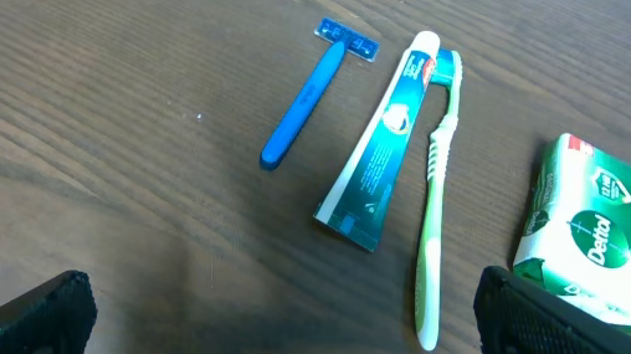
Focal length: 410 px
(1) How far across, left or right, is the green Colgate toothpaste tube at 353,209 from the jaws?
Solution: Right 3.9 cm
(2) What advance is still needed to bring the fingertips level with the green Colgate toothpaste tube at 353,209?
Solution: 9.4 cm
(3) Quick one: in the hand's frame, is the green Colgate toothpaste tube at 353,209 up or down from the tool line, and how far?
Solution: Down 4.2 cm
